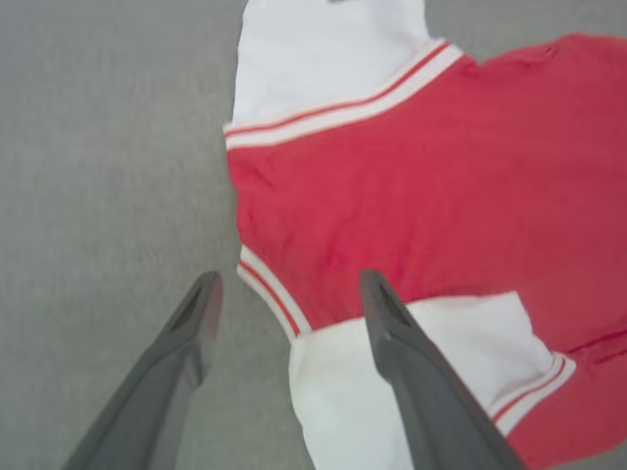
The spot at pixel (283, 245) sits 204mm from the camera.
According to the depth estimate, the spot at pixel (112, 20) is 253mm from the camera.
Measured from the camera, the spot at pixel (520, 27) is 258mm away.
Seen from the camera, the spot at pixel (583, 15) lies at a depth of 266mm.
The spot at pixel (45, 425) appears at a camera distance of 179mm.
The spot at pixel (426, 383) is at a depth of 68mm.
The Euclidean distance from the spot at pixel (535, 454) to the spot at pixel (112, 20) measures 407mm.
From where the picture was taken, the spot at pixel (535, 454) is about 195mm away.
